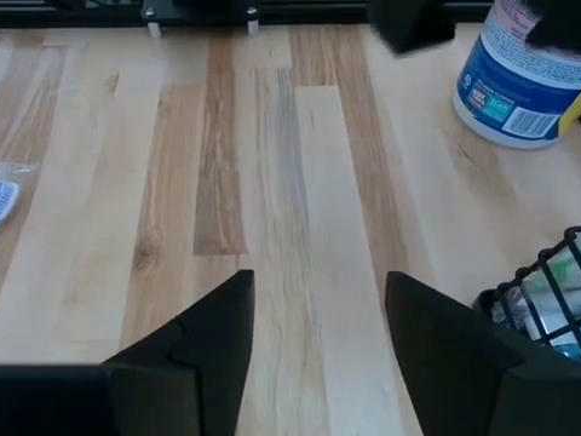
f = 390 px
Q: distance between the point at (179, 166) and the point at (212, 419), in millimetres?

Straight line: 288mm.

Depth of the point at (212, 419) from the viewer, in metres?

Roughly 0.067m from the viewpoint.

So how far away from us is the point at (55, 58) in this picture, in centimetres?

That's 40.2cm.

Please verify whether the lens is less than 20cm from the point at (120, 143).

No.

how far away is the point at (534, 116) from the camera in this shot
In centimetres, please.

Looks like 32.2cm.

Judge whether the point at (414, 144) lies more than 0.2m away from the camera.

Yes.

